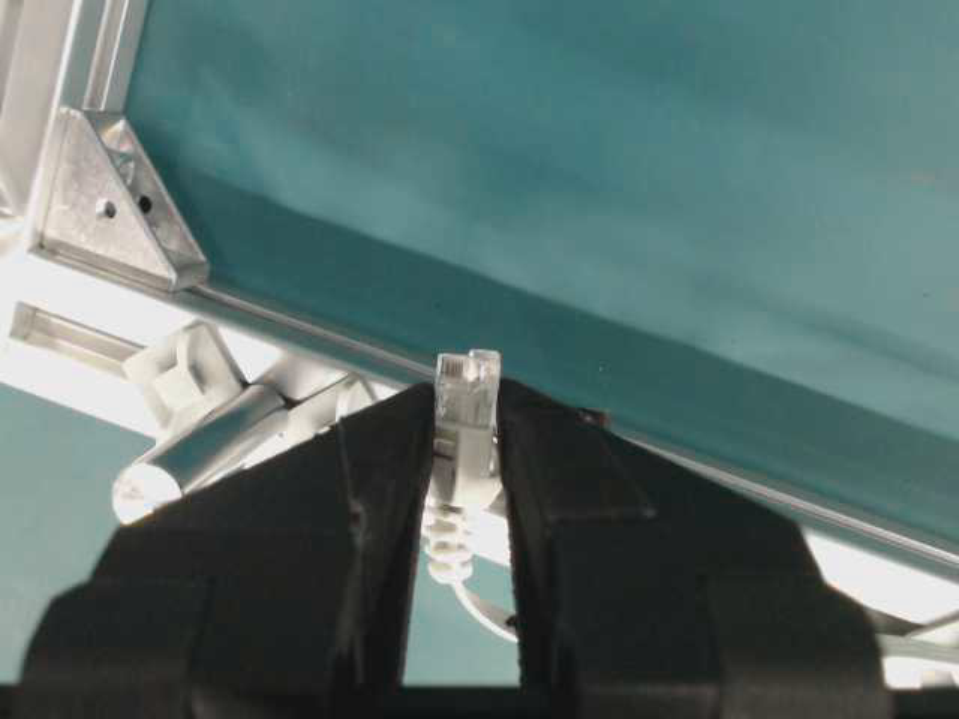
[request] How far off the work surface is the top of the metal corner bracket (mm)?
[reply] 27
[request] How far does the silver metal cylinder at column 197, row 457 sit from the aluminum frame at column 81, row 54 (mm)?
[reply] 91
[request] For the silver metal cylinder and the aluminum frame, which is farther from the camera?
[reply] aluminum frame
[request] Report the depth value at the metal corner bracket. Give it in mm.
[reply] 203
